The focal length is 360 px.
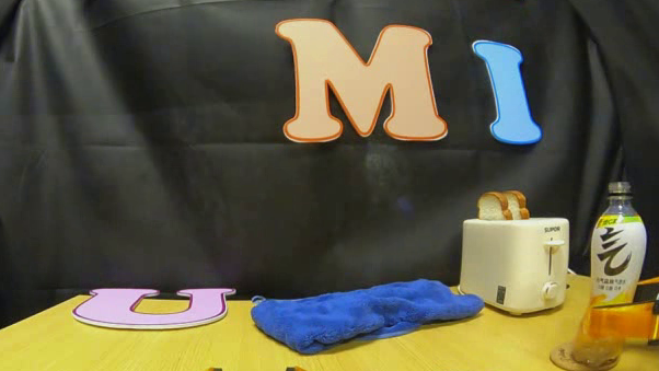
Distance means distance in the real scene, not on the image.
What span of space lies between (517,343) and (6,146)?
965mm

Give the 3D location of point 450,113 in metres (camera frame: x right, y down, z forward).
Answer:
(0.281, -0.187, 0.756)

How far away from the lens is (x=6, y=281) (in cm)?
46.2

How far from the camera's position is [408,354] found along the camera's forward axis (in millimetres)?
362

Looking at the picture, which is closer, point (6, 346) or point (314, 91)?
point (6, 346)

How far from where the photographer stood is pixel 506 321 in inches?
17.74

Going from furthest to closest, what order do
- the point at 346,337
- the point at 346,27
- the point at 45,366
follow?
the point at 346,27
the point at 346,337
the point at 45,366

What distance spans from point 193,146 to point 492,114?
683mm

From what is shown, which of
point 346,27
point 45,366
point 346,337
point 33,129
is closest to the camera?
point 45,366

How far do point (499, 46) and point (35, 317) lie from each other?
1180 mm

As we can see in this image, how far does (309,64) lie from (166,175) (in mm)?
395

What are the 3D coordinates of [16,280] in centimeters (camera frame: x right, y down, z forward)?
(-62.6, 21.2, 47.6)

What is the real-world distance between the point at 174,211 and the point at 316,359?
1.481ft

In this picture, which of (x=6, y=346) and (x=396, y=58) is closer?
(x=6, y=346)

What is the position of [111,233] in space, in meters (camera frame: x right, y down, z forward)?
(-0.432, 0.105, 0.594)

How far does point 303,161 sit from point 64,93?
0.550 m

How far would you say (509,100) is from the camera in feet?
2.518

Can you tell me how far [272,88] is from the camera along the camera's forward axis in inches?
26.95

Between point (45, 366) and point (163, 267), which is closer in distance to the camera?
point (45, 366)

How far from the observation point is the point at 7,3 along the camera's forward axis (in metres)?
0.450

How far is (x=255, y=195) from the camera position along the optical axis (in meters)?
0.680

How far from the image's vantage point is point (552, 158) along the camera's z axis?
74.9cm

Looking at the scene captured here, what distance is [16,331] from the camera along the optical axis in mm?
279
